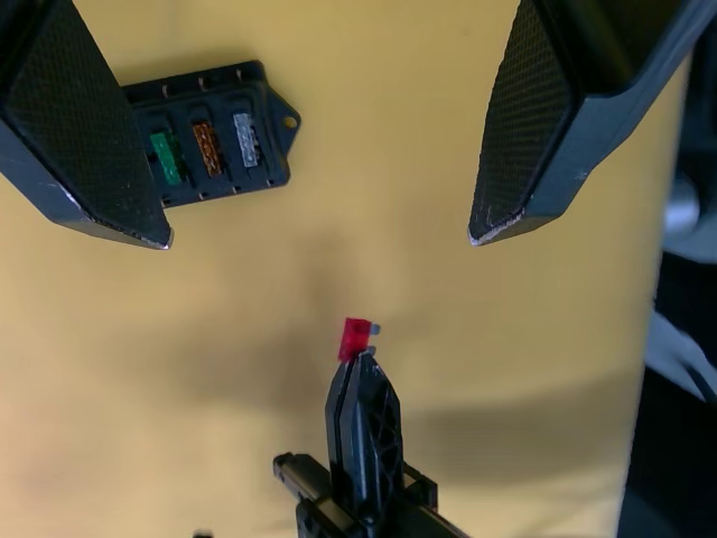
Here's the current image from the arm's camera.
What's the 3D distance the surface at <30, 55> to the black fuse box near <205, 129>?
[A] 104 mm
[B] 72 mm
[A] 104 mm
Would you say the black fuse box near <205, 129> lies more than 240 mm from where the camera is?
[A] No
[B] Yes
[A] No
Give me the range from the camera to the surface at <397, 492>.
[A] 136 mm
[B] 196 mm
[B] 196 mm
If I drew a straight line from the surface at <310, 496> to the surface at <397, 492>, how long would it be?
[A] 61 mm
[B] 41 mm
[B] 41 mm
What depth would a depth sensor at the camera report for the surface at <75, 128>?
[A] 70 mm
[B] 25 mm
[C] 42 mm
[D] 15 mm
[A] 70 mm
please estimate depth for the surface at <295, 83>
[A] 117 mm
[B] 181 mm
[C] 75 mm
[B] 181 mm
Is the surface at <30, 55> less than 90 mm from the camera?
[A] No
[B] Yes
[B] Yes
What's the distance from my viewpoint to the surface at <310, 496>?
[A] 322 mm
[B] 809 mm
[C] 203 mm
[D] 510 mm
[C] 203 mm
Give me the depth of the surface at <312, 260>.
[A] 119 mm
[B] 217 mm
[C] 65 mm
[B] 217 mm
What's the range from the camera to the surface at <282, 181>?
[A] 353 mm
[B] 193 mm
[B] 193 mm
